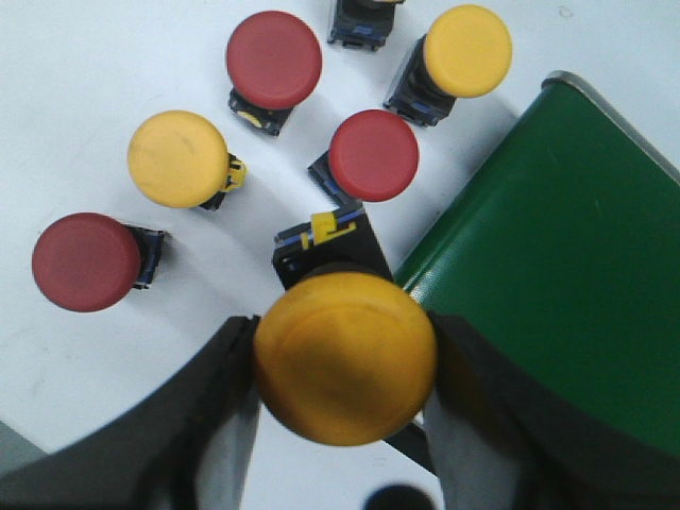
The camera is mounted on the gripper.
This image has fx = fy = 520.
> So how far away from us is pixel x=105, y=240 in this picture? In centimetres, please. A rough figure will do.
Estimated at 20 cm.
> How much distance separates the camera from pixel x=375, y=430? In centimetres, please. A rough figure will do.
Somewhere near 11 cm.
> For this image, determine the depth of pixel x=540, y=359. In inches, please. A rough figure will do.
About 9 in.
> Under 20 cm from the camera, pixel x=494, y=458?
Yep.
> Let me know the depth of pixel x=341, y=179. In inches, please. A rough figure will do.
8 in or so.
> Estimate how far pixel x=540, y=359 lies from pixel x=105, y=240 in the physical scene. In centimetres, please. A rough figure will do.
19 cm
